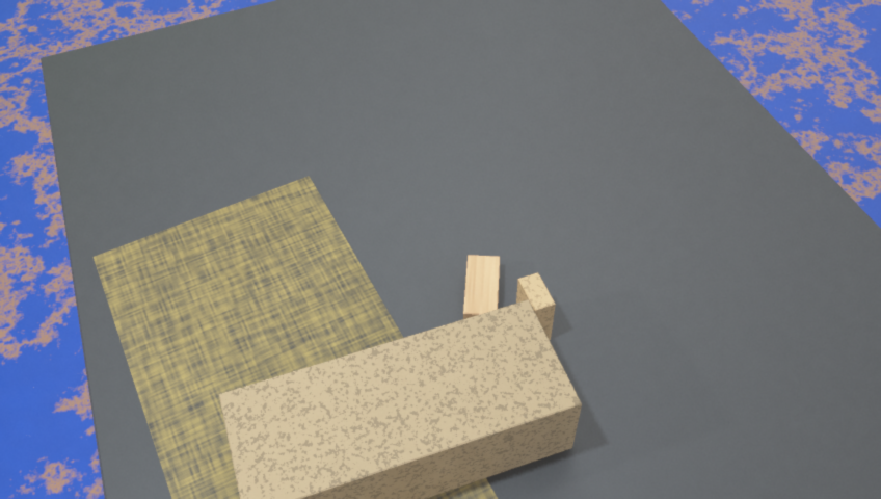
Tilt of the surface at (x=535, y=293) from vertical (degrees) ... 90
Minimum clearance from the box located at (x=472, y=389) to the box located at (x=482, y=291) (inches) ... 1.0
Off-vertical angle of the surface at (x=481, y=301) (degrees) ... 90
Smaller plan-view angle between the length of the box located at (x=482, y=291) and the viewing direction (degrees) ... 6
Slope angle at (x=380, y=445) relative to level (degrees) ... 0
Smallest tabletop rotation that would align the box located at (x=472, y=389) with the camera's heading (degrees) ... 73
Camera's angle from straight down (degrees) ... 39
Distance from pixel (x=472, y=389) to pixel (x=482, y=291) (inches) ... 5.0
